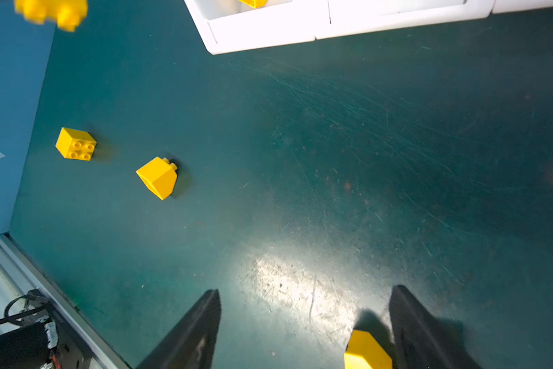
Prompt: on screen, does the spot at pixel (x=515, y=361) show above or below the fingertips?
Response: below

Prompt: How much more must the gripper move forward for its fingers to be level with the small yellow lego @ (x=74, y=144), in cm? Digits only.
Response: 26.4

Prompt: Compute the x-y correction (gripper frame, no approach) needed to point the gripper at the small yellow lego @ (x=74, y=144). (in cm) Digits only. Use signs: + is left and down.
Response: (+33.6, +2.5)

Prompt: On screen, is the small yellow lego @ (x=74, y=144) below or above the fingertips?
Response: above

